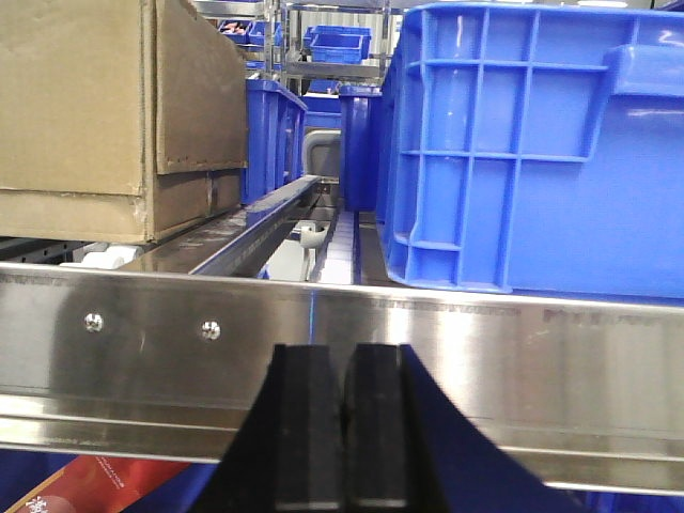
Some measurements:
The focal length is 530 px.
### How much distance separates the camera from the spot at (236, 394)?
26.5 centimetres.

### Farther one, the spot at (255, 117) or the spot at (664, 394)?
The spot at (255, 117).

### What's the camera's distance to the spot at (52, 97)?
37.7 centimetres.

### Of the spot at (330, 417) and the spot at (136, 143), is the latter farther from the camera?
Yes.

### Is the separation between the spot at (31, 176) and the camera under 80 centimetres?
Yes.

